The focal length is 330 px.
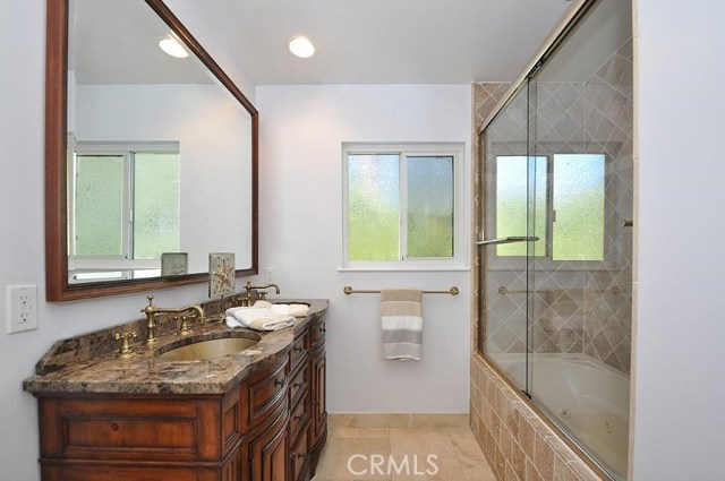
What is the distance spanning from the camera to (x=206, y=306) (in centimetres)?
170

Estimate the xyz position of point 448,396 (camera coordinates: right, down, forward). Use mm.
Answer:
(612, 1118, 2395)

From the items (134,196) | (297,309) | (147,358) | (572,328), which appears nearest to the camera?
(147,358)

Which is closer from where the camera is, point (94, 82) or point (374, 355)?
point (94, 82)

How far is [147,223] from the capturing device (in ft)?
4.27

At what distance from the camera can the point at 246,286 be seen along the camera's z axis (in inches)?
79.3

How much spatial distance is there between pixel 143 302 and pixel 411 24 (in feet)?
6.39

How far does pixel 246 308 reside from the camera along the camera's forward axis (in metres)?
1.57

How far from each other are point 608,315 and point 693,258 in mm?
1405

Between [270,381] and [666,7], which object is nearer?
[666,7]

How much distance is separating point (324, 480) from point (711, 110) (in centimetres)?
219

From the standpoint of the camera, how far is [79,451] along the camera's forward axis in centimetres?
86

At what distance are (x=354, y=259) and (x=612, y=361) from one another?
1672 mm

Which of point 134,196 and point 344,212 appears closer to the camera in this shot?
point 134,196

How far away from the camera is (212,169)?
179 centimetres

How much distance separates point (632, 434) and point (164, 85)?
79.5 inches

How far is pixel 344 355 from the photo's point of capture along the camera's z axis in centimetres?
242

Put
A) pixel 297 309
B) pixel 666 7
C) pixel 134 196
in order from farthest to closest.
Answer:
pixel 297 309 → pixel 134 196 → pixel 666 7

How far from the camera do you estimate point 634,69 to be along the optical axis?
89cm

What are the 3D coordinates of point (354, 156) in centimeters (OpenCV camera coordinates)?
(-6, -64, 255)

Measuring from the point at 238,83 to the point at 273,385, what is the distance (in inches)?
73.4

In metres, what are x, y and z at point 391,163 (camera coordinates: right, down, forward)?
(0.22, -0.59, 2.55)

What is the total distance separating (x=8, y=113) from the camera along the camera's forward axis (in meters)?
0.81
